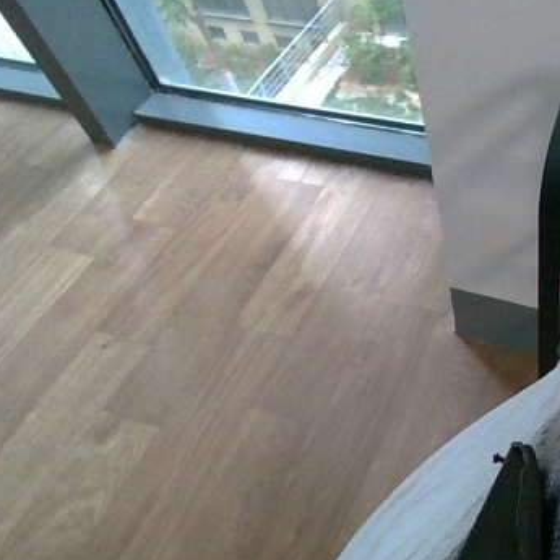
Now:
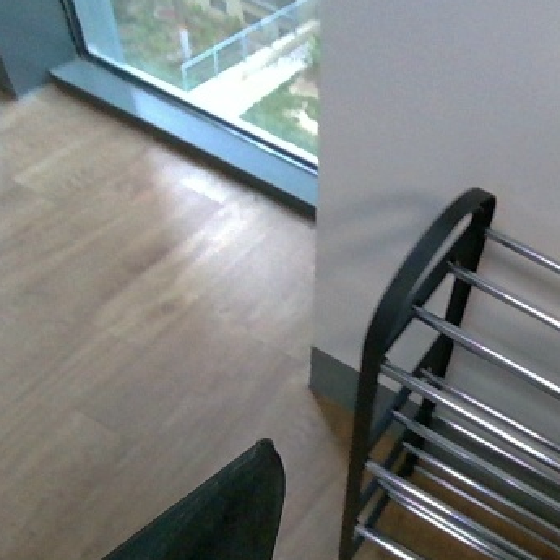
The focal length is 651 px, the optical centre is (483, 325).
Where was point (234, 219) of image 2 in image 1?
[337, 197]
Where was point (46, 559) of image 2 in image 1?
[265, 544]
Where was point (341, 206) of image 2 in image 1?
[451, 121]
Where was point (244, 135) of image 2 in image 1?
[322, 115]
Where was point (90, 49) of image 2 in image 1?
[162, 81]
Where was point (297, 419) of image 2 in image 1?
[454, 366]
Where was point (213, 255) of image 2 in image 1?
[328, 235]
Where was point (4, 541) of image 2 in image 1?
[225, 535]
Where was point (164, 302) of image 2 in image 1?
[297, 290]
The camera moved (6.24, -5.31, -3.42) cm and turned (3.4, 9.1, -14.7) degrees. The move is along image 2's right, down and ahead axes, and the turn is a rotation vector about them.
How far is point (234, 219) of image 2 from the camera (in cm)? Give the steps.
Match in image 1: (337, 197)
Lens distortion: small
Corrected for the turn = (337, 197) rotated by (-3.4, -9.1, 14.7) degrees = (262, 184)
Disparity in y = 184 − 219 = -35 px
Pixels from centre = 184 − 325 = -141 px
Depth = (focal length × move down − pixels from centre × move ahead) ÷ disparity = (651 × (-5.31) − (-141) × (-3.42)) ÷ (-35) = (-3456.81 − 482.22) ÷ (-35) = -3939.03 ÷ (-35) = 112.5 cm
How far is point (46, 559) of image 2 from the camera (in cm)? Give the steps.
Match in image 1: (265, 544)
Lens distortion: too large to triangulate
Depth ≈ 74.3 cm
